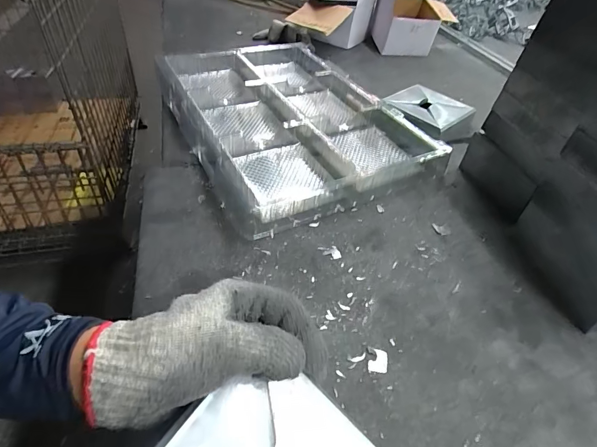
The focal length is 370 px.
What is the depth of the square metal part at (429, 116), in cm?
67.7
